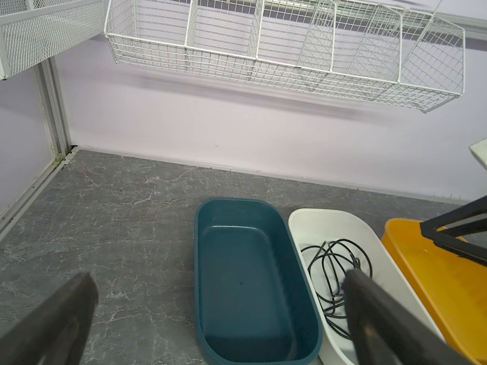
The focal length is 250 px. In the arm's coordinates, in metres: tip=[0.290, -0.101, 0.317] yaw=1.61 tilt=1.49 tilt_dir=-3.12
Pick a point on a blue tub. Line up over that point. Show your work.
Blue tub: pixel (257, 316)
Where the gripper would land: below the image
Offset right in the image ≈ 0.116 m
Offset up in the image ≈ 0.141 m
Image right, in the arm's axes = (cos(yaw), sin(yaw)) = (cos(1.61), sin(1.61)) = (-0.039, 0.999)
Image up, in the arm's axes = (-sin(yaw), cos(yaw)) = (-0.999, -0.039)
Move = offset right × image right + offset up × image up = 0.116 × (-0.039, 0.999) + 0.141 × (-0.999, -0.039) = (-0.145, 0.110) m
Goal = tip + move = (0.290, -0.101) + (-0.145, 0.110) = (0.145, 0.009) m
Distance to move = √((-0.145)² + 0.110²) = 0.182 m
Already lined up (within 0.02 m)? 0.182 ≥ 0.02, so no
